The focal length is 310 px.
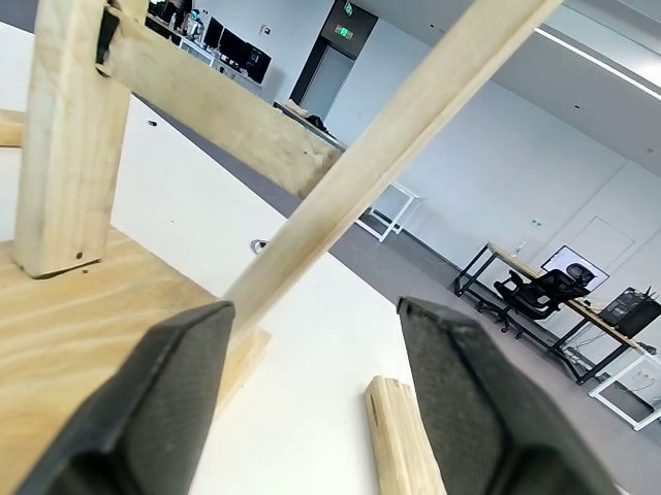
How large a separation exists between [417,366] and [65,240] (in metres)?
0.188

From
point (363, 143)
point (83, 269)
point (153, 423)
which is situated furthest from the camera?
point (83, 269)

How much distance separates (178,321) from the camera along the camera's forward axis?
0.075 metres

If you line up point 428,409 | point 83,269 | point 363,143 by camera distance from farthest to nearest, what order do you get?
point 83,269
point 363,143
point 428,409

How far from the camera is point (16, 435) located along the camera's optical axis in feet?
0.366

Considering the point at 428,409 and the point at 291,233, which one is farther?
the point at 291,233

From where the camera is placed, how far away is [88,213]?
0.168 m

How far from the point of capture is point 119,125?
0.155 meters

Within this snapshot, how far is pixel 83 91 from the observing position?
0.442 ft

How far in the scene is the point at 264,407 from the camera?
0.196 metres

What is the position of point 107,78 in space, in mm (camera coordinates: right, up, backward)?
(-98, 85, -140)

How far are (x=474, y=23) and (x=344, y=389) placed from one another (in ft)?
0.761

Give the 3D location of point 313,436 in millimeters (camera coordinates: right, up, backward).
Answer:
(-9, -107, -200)

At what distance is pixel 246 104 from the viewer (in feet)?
0.418

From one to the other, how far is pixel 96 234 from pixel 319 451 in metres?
0.184

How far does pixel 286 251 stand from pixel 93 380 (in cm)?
10.6

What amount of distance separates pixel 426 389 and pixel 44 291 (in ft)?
0.635

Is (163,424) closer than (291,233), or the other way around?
(163,424)

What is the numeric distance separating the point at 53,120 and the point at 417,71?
15.2cm

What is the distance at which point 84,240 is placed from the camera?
6.91 inches

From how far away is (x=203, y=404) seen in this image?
79mm

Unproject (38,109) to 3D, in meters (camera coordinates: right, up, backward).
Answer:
(-0.124, 0.068, -0.132)

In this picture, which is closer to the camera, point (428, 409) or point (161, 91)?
point (428, 409)
